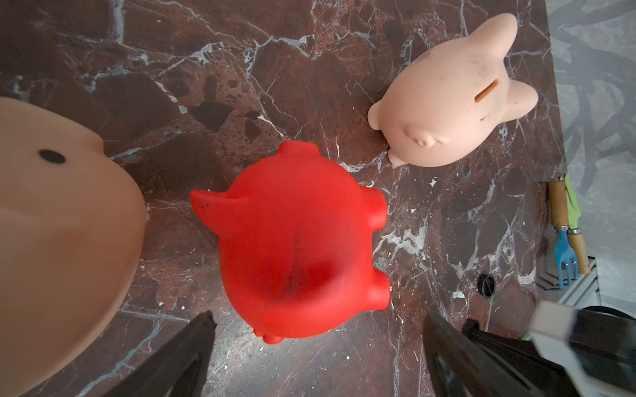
### Counting pixel columns from the left edge, does the red piggy bank located at x=290, y=192 sit in a higher-numbered column than the peach-tan rounded plastic piggy bank located at x=71, y=201? Answer in JSON.
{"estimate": "yes"}

### If a laser dot intended for the peach-tan rounded plastic piggy bank located at x=71, y=201 fell on the red piggy bank located at x=290, y=192, would the dot be off to the left or right of where it should be? Answer in JSON.
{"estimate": "right"}

